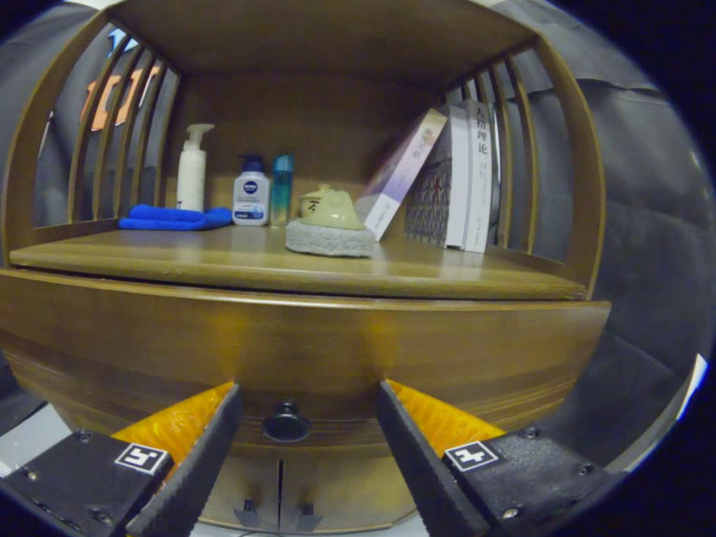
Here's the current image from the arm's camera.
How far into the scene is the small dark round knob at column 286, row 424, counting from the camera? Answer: approximately 119 mm
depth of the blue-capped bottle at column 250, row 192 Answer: approximately 424 mm
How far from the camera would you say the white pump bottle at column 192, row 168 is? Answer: approximately 358 mm
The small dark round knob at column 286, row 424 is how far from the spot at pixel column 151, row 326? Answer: approximately 91 mm
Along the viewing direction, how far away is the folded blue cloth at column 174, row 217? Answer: approximately 309 mm
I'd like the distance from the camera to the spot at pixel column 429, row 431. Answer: approximately 94 mm
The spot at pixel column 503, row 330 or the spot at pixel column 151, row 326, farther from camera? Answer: the spot at pixel column 503, row 330
